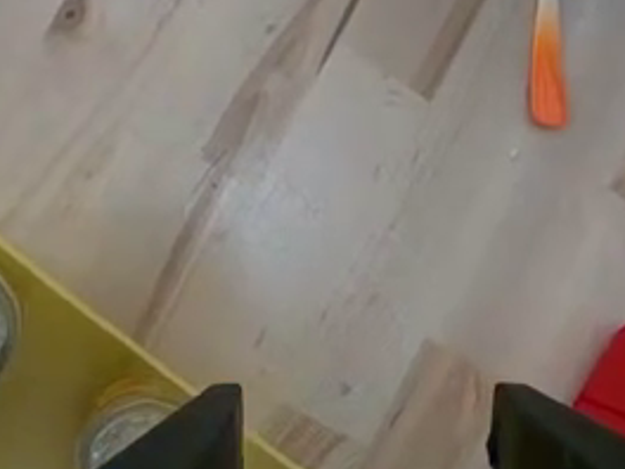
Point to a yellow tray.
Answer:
[256, 467]

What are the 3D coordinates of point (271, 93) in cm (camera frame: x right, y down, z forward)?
(-1.5, -5.1, 28.3)

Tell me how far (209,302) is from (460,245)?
0.335ft

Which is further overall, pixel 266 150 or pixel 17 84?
pixel 266 150

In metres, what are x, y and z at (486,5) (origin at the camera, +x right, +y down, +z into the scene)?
(0.068, -0.089, 0.306)

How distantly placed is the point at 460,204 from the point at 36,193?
0.16m

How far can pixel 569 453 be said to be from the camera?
0.08 meters

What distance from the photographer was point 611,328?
1.073 feet

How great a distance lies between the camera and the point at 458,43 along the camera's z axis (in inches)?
11.93

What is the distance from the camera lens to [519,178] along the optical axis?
0.31 meters

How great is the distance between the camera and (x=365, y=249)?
29.5 cm

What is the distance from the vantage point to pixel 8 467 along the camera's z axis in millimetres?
258

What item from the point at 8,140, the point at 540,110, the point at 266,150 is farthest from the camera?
the point at 540,110

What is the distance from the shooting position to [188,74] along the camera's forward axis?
27.4 centimetres

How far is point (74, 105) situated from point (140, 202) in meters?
0.04

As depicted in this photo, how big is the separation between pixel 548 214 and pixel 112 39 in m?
0.18

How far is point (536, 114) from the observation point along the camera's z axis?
0.31 metres

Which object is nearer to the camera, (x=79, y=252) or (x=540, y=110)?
(x=79, y=252)
